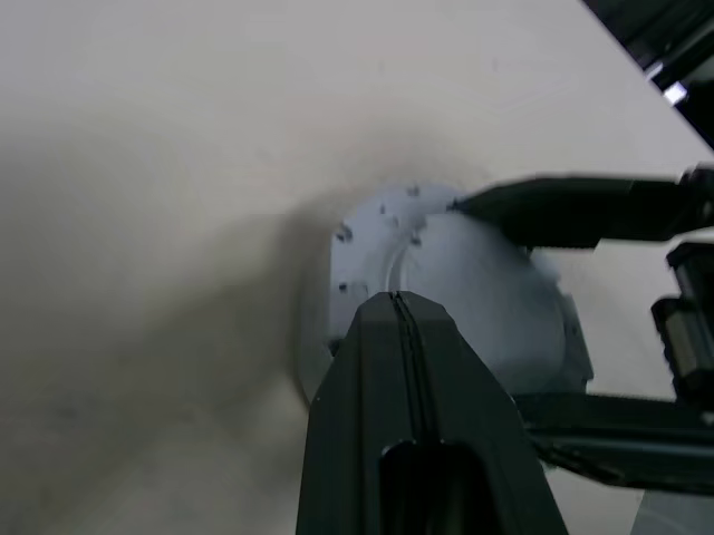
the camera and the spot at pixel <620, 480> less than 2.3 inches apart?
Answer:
no
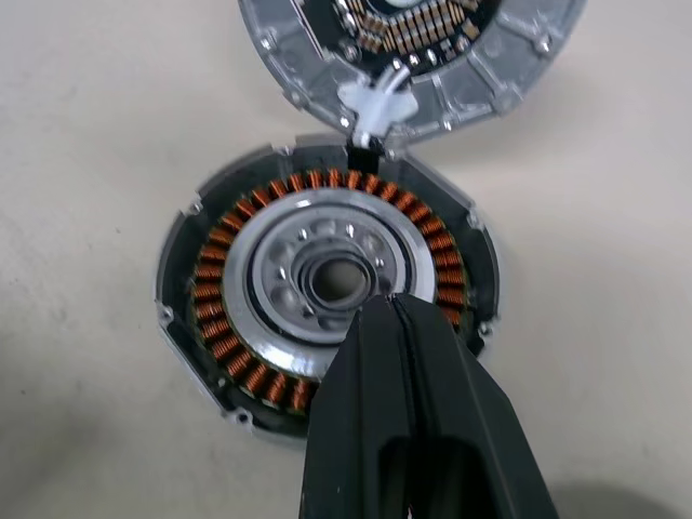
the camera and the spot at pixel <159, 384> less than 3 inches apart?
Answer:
no
